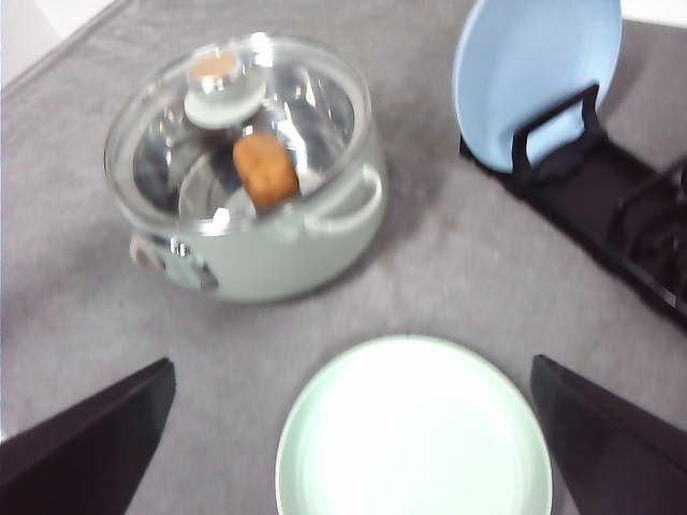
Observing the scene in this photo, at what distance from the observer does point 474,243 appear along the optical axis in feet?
1.58

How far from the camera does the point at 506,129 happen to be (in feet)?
1.62

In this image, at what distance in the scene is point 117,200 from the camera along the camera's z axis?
407mm

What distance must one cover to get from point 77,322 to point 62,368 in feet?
0.16

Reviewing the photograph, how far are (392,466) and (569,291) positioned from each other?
0.22 m

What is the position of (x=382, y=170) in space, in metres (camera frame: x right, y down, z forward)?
(0.026, -0.076, 0.431)

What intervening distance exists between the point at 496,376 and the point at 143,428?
13.00 inches

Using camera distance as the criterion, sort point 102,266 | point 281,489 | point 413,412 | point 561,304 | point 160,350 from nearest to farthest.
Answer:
1. point 281,489
2. point 413,412
3. point 561,304
4. point 160,350
5. point 102,266

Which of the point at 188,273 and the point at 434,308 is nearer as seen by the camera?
the point at 188,273

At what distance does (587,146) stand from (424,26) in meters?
0.32

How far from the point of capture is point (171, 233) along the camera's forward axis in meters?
0.38

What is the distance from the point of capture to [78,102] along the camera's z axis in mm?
716

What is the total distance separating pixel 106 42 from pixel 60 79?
0.10 m

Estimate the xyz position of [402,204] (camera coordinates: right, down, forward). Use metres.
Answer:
(0.053, -0.056, 0.523)

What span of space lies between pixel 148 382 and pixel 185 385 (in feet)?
1.24

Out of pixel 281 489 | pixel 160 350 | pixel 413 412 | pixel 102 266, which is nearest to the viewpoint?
pixel 281 489

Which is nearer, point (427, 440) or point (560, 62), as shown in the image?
point (427, 440)

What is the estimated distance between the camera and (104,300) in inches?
20.19

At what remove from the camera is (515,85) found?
479mm

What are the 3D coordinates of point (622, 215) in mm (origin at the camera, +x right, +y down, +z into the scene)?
(224, -34, 407)

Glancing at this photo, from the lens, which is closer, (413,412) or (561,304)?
(413,412)

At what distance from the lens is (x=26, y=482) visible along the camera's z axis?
0.222 ft

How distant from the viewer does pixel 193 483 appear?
39.9cm
